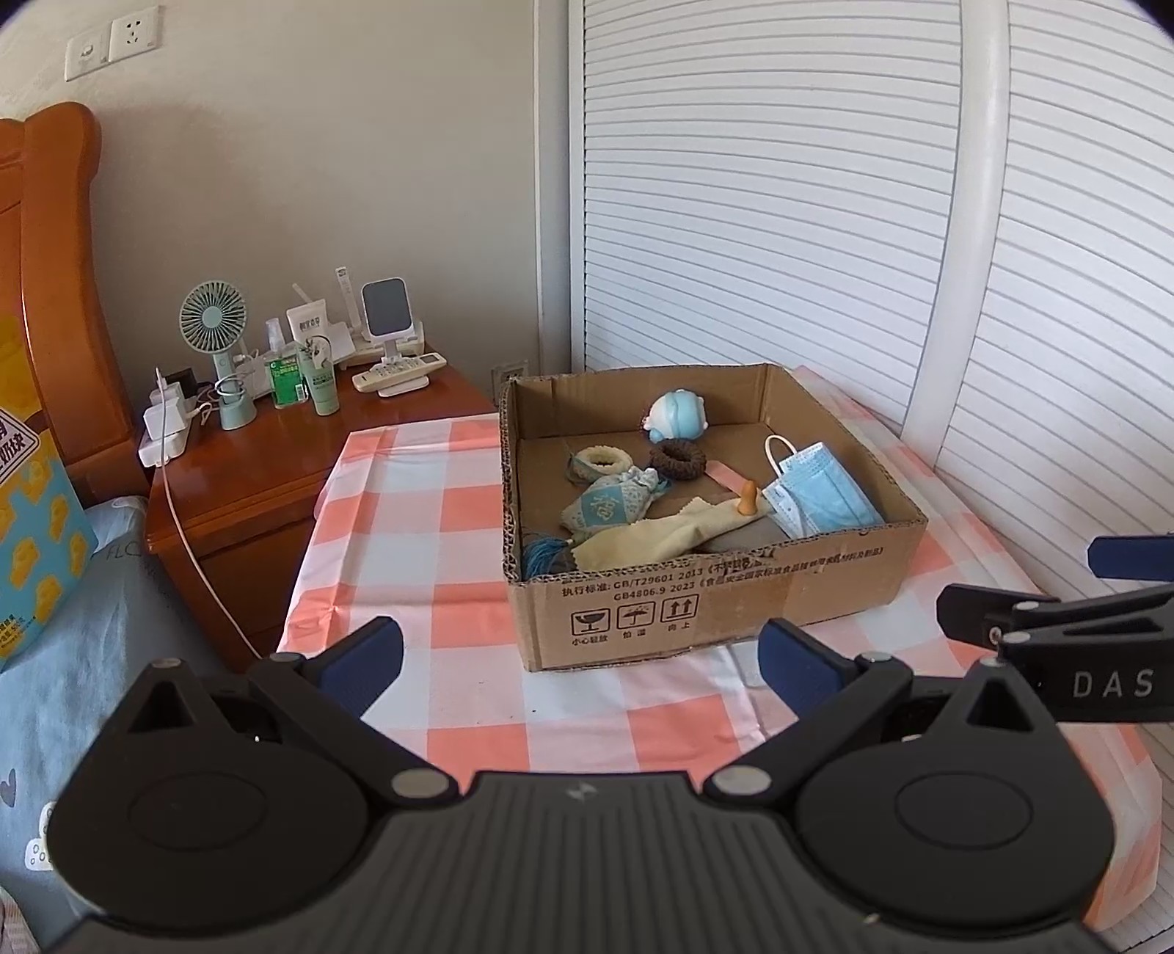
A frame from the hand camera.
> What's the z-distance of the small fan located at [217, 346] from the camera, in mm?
617 mm
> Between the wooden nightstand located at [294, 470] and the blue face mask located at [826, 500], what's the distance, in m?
0.555 m
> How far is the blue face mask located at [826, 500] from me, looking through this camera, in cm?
31.4 cm
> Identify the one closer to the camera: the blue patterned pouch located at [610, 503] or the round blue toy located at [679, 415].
the blue patterned pouch
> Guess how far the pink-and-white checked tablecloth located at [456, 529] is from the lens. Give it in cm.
41.1 cm
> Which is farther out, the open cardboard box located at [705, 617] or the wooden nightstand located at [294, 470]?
the wooden nightstand
